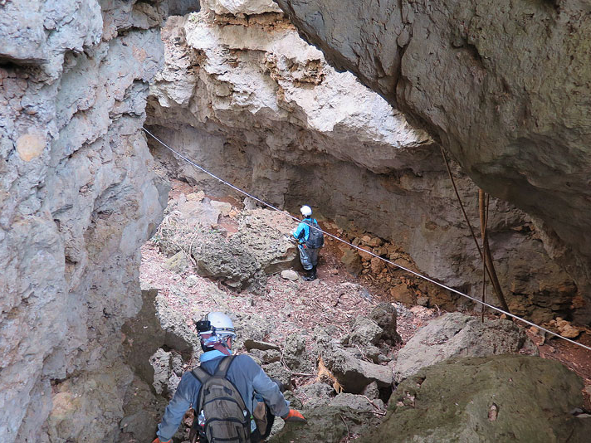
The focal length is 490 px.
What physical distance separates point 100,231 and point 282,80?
5.57 meters

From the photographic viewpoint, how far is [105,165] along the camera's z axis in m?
3.16

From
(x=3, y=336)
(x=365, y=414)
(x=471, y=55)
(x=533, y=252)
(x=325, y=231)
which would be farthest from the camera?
(x=325, y=231)

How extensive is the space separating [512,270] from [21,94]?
707 centimetres

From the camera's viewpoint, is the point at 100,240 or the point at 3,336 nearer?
the point at 3,336

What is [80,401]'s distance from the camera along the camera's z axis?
3.03m

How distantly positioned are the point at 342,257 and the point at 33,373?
706cm

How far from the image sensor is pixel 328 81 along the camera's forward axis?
25.1 ft

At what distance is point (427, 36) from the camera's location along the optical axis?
3.09m

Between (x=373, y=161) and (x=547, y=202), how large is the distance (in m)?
4.83

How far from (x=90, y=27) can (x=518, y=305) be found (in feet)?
23.0

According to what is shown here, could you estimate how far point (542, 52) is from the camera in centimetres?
260

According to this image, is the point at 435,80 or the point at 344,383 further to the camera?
the point at 344,383

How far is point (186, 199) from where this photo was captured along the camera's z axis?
34.4 feet

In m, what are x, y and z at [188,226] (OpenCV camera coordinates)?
(-1.77, 0.07, 8.10)

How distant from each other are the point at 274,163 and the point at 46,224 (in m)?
8.03

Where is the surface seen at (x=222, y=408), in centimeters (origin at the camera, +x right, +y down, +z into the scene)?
(-44, 112, 295)

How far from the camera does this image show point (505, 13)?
271cm

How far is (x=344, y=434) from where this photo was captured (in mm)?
3698

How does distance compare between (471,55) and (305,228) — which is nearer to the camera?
(471,55)

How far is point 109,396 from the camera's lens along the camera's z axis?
3.28 metres

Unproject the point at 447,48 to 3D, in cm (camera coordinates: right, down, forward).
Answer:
(93, -106, 303)

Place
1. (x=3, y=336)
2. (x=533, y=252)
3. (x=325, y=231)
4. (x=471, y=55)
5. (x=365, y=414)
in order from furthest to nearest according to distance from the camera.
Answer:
(x=325, y=231), (x=533, y=252), (x=365, y=414), (x=471, y=55), (x=3, y=336)
